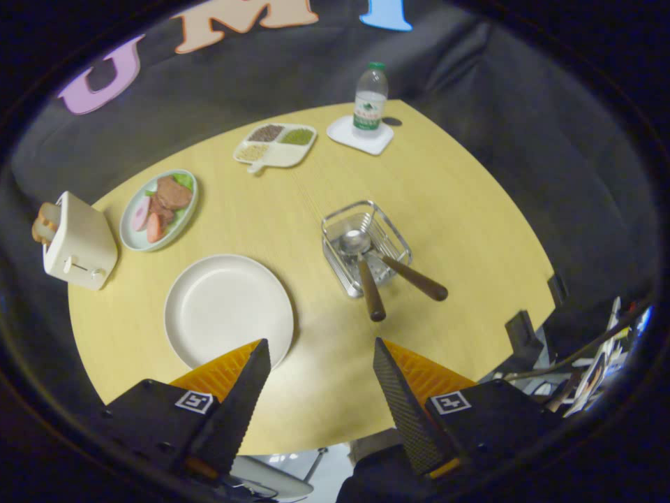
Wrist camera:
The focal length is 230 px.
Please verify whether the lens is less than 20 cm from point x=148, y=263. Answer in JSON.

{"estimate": false}

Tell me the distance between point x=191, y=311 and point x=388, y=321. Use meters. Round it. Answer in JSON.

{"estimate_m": 0.29}

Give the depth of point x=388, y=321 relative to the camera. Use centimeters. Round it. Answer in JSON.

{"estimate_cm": 29}

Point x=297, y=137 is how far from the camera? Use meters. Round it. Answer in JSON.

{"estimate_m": 0.44}

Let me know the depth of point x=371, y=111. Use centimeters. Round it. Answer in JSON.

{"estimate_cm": 38}

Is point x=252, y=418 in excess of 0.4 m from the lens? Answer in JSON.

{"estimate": false}

